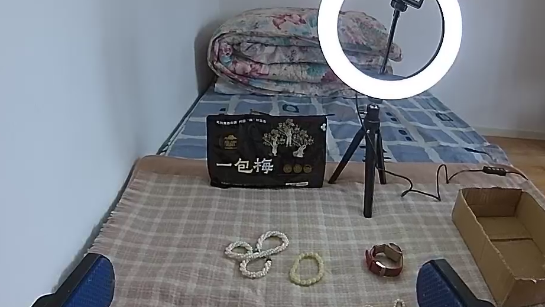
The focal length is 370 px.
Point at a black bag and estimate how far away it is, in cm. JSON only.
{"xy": [253, 148], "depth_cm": 71.4}
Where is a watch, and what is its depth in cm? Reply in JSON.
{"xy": [391, 266], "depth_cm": 52.1}
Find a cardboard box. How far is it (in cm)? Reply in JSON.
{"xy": [528, 263], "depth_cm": 48.5}
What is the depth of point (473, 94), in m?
1.818
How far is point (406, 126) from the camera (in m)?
1.128
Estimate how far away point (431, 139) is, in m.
1.032
